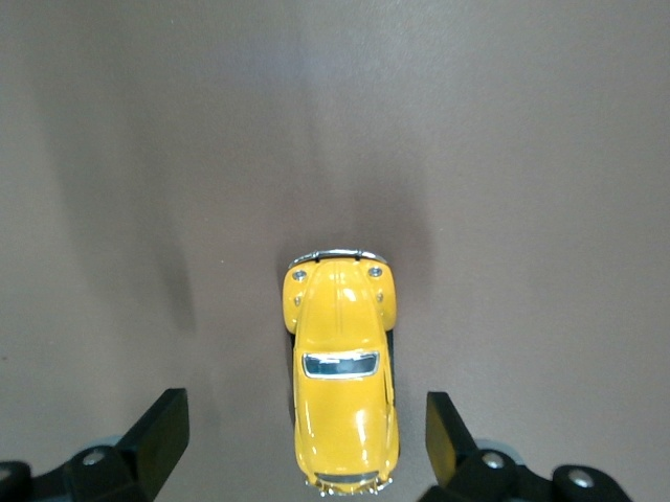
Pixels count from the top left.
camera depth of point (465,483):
9.5 centimeters
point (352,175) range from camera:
17.3 centimeters
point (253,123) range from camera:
17.0 centimeters
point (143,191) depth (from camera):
17.4 centimeters
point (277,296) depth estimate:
18.1 centimeters
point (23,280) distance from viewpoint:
18.0 centimeters
